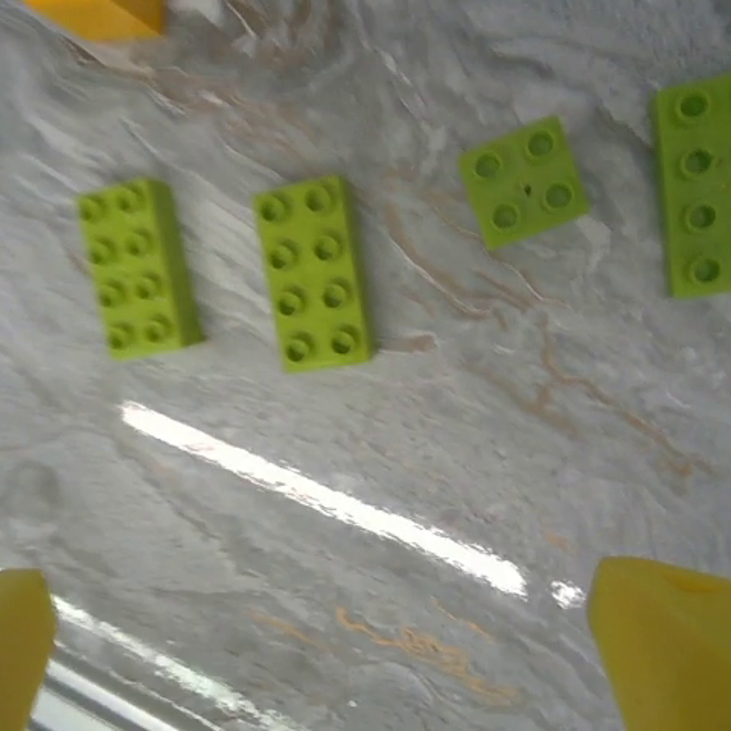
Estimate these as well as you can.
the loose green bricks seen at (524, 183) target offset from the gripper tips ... right 6 cm, up 5 cm and forward 12 cm
